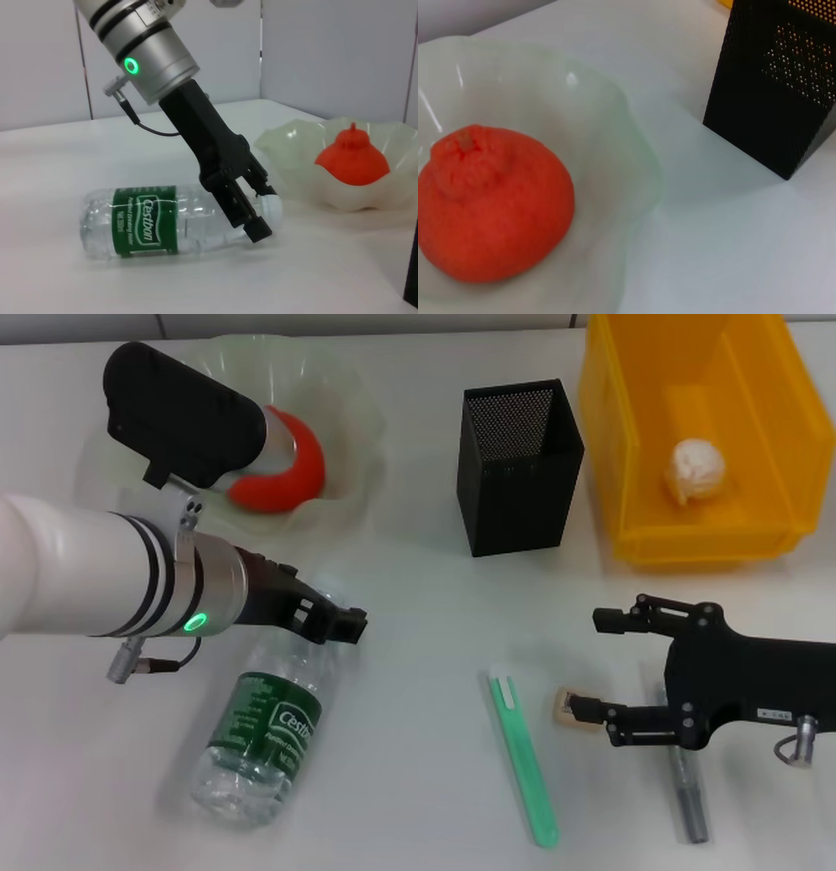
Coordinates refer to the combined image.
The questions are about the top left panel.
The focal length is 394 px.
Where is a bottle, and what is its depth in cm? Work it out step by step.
Position in the image: (164, 219)
Edge pixels: (159, 187), (164, 252)
Size in the image = sqrt((164 - 159)**2 + (252 - 187)**2) = 65 px
Physical size ~ 5.6 cm
Distance = focal length * physical size / size in the image = 394 * 5.6 / 65 = 33.9 cm
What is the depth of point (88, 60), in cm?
79.3
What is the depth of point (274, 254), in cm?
35.6
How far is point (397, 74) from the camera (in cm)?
63.4
